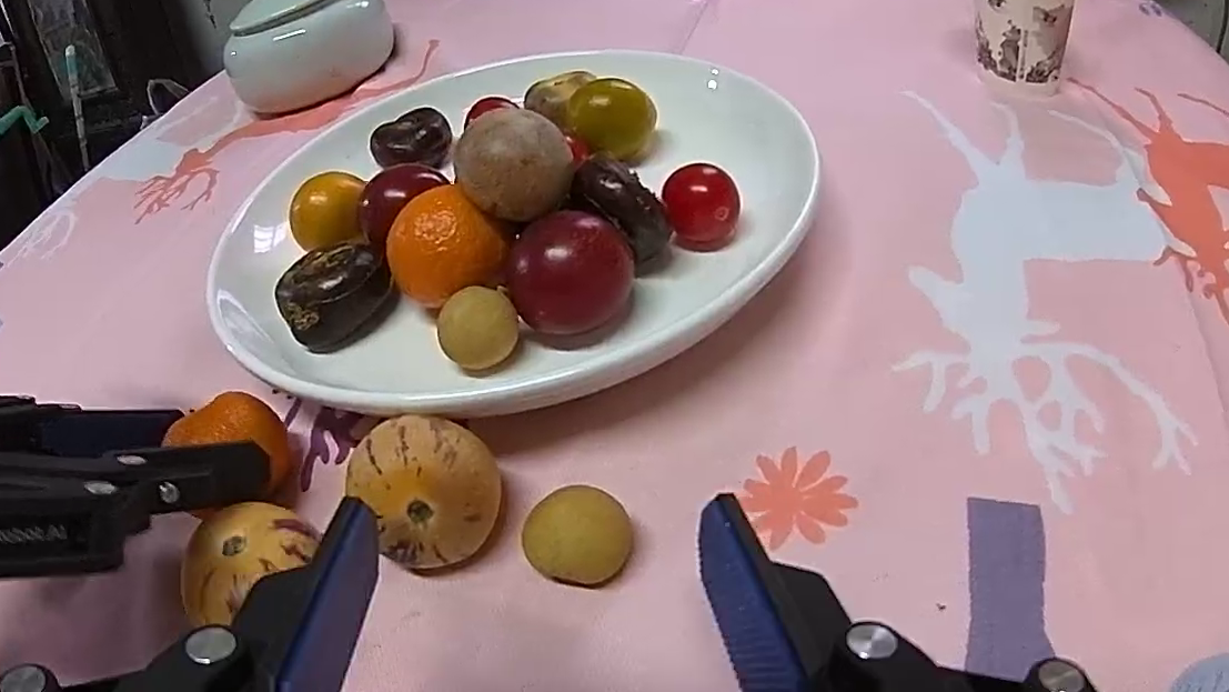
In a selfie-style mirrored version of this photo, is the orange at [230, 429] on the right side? yes
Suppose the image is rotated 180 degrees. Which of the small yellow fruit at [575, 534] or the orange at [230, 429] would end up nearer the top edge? the small yellow fruit
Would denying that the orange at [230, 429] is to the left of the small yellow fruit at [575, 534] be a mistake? yes
